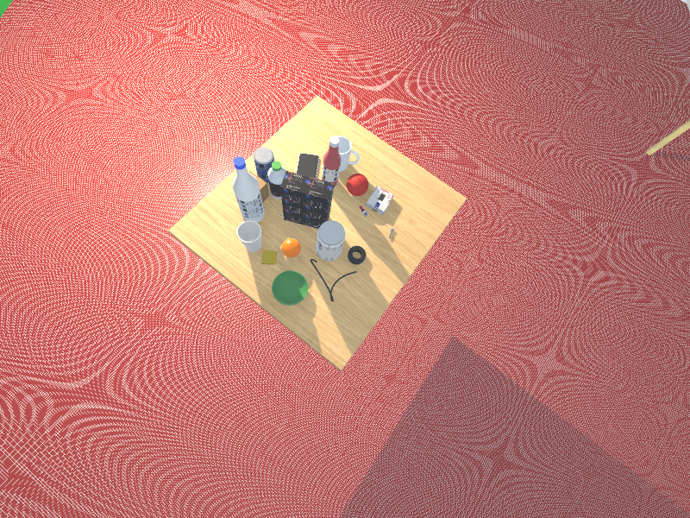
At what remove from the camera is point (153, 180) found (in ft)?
7.338

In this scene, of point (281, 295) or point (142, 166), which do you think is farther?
point (142, 166)

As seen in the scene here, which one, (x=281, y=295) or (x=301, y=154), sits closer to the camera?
(x=281, y=295)

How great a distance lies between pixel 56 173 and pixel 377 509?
2.603 meters

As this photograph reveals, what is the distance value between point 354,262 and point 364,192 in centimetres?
25.9

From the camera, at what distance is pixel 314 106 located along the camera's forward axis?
4.742 ft

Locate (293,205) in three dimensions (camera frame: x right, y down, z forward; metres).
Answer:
(-0.162, -0.170, 1.141)

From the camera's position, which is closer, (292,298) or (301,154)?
(292,298)

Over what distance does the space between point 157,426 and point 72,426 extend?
0.392 meters

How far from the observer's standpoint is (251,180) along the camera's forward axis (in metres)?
1.048

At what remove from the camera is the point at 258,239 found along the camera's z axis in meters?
1.117

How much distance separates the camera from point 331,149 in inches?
44.89

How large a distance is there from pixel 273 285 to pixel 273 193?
32.9 cm

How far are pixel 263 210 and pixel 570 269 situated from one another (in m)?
2.068

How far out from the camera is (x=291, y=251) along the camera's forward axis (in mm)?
1163

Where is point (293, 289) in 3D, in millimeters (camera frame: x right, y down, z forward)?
(-166, 99, 1170)

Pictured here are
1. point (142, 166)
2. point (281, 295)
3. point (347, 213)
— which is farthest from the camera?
point (142, 166)

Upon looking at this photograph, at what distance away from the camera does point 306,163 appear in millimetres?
1338

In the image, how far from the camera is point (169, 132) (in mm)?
2368

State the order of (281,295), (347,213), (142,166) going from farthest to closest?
(142,166) → (347,213) → (281,295)

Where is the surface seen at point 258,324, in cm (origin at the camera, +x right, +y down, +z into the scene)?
(-47.9, 36.0, 199.9)

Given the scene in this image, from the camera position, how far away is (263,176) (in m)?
1.258

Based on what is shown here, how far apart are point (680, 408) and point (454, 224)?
1658 mm
